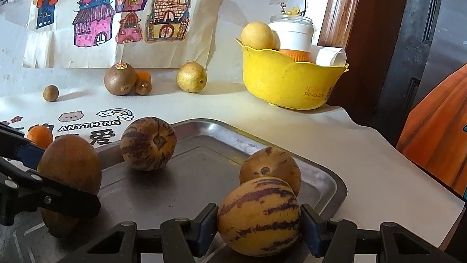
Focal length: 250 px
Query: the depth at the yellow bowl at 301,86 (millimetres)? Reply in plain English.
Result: The distance between the lens and the yellow bowl at 301,86 is 385 millimetres.
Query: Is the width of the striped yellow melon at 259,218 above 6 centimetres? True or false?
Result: False.
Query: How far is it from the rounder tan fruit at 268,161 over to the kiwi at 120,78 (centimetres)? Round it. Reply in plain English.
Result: The segment joining the rounder tan fruit at 268,161 and the kiwi at 120,78 has a length of 29 centimetres.
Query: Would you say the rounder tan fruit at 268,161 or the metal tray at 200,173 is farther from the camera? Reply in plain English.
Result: Of the rounder tan fruit at 268,161 and the metal tray at 200,173, the one farther from the camera is the metal tray.
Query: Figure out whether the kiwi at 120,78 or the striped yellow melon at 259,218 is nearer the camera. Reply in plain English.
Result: Of the striped yellow melon at 259,218 and the kiwi at 120,78, nearest the camera position is the striped yellow melon.
